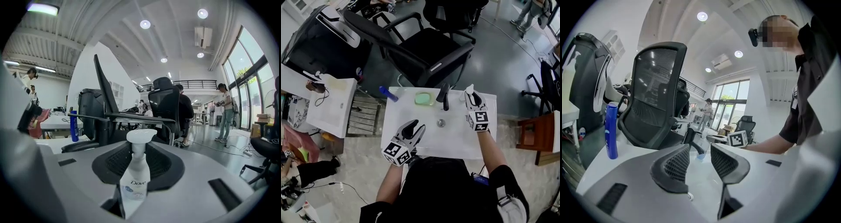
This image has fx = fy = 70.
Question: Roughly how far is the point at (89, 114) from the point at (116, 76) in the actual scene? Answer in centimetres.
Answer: 251.2 cm

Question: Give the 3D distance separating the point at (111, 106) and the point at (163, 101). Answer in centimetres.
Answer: 68.1 cm

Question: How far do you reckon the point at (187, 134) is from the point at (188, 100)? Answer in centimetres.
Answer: 48.7 cm

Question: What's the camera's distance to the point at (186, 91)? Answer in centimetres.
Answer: 432.0 cm

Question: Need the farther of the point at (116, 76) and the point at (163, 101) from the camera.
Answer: The point at (116, 76)

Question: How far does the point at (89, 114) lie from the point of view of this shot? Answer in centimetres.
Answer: 102.4 cm

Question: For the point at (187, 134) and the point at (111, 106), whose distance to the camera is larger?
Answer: The point at (187, 134)

